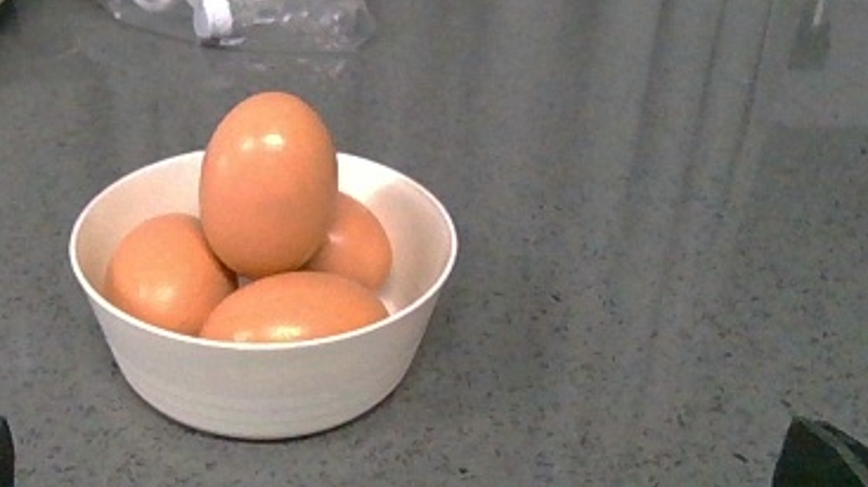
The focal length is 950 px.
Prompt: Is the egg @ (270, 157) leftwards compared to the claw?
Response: yes

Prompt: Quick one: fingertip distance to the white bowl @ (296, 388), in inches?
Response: I'd put it at 6.3 in.

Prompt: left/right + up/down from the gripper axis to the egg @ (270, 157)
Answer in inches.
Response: Aligning the claw with the egg @ (270, 157) in the end effector's frame takes 0.7 in to the left and 1.9 in down.

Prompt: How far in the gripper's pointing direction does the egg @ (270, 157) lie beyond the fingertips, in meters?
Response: Estimated 0.174 m.

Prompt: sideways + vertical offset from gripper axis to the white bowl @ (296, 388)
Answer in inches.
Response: Move the gripper 0.4 in to the left and 3.8 in down.

